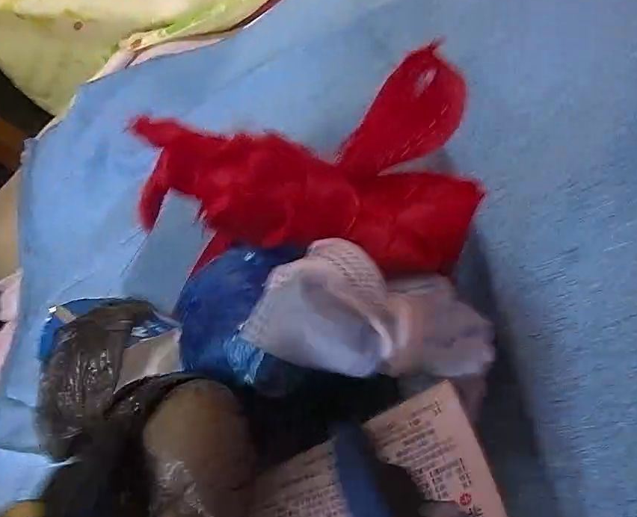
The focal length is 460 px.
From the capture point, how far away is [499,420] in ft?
0.44

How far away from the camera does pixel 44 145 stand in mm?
538

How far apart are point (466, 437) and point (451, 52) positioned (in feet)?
0.70

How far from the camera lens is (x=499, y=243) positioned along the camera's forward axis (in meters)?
0.17

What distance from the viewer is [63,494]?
0.234 ft

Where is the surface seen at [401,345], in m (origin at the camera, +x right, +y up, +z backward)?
(0.022, -0.022, -0.117)

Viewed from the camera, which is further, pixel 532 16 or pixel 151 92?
pixel 151 92

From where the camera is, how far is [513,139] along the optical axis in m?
0.18

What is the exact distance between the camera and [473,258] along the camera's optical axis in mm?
169

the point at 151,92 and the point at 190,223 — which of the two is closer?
the point at 190,223

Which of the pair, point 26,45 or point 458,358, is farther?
point 26,45

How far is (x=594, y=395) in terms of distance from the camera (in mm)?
120

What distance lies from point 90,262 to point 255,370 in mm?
372

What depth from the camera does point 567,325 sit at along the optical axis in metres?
0.14

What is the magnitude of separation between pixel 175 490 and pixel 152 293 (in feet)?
0.76

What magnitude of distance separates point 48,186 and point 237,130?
321 millimetres

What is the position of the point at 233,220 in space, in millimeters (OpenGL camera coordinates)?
(-26, 12, -140)

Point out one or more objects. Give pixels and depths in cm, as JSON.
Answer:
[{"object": "red plastic bag", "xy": [318, 187], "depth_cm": 14.5}]
